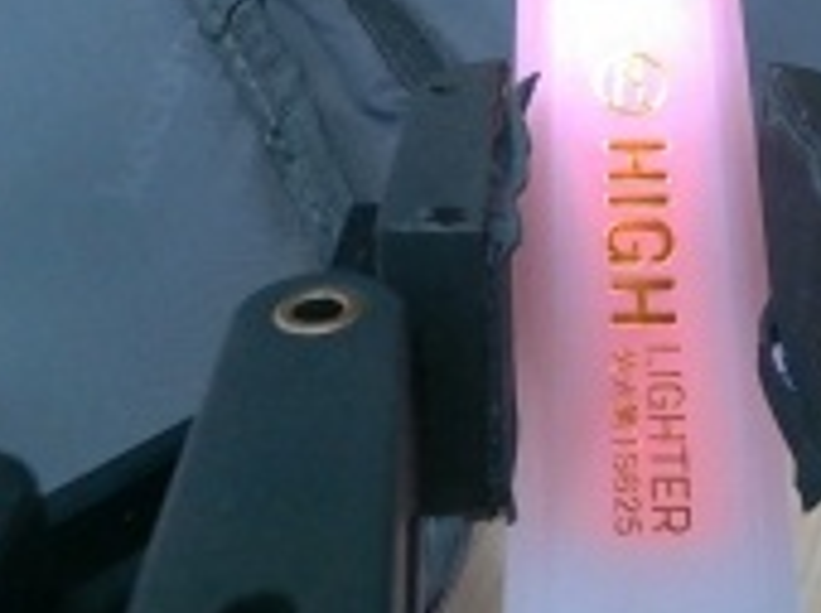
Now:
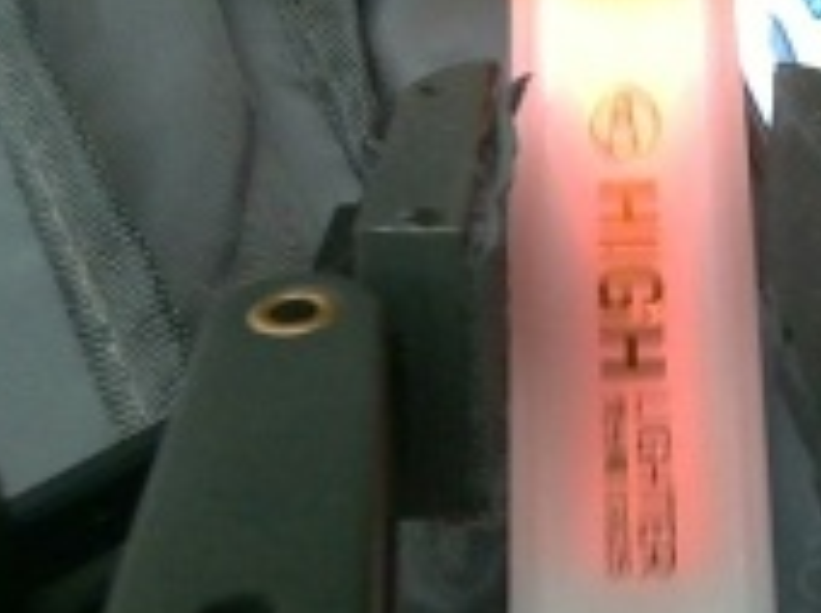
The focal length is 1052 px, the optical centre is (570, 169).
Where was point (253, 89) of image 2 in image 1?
out of view
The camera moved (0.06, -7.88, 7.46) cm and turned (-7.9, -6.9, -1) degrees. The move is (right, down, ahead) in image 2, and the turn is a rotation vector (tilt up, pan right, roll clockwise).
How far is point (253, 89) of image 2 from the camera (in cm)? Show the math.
Same point in image 1: out of view, so can't triangulate
Depth by eye ≈ 13.8 cm
